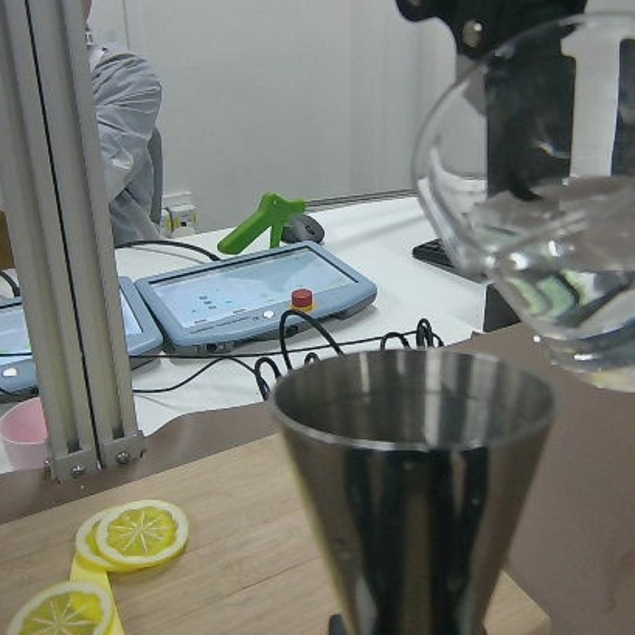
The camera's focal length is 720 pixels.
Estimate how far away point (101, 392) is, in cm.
52.7
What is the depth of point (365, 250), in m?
1.238
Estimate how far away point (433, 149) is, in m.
0.158
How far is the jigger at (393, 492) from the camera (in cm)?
12.7
